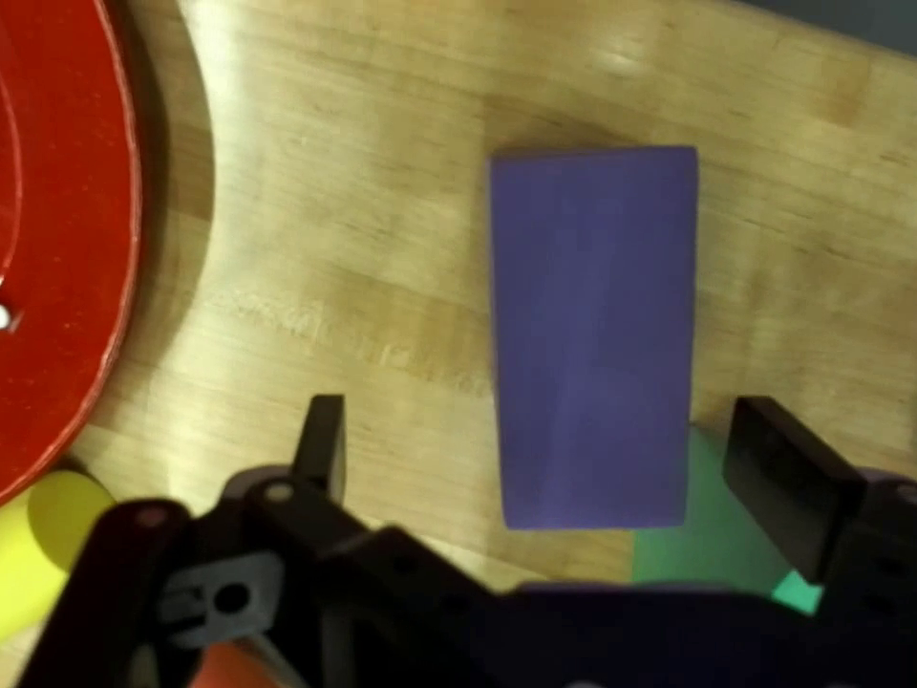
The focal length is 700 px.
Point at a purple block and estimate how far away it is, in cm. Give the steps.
Pixel: (593, 211)
Opposite edges: (592, 152), (604, 528)
Size in pixels = sqrt((604 - 592)^2 + (528 - 152)^2) = 376 px
True size ≈ 7.4 cm
Distance from the camera = focal length * true size / size in pixels = 700 * 7.4 / 376 = 13.8 cm
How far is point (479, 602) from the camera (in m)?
0.08
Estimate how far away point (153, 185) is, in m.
0.21
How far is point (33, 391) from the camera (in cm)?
21.4
